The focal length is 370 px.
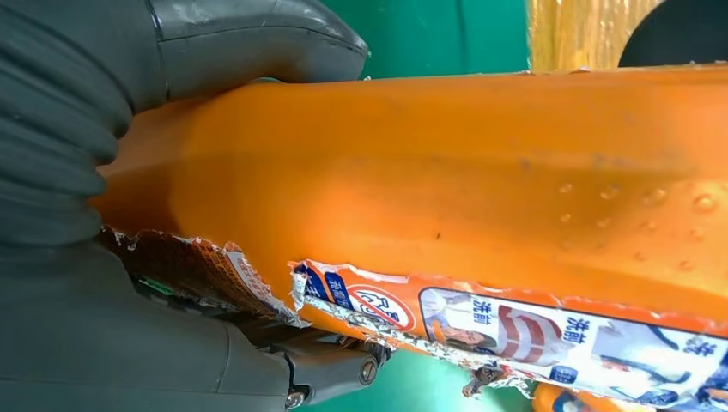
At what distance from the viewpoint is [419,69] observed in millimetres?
285

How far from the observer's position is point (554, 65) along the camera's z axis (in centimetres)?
35.4

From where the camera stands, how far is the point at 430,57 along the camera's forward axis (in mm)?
286
